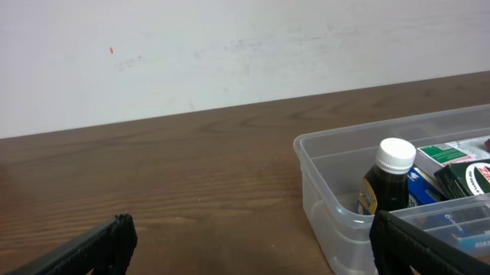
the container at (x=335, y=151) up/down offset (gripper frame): Down 7.4 cm.
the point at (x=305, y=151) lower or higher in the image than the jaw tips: Higher.
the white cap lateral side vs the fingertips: Right.
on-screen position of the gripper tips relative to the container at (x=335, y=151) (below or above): Below.
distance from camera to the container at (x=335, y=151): 29.8 cm.
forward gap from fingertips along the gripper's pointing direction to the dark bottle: 11.2 cm.
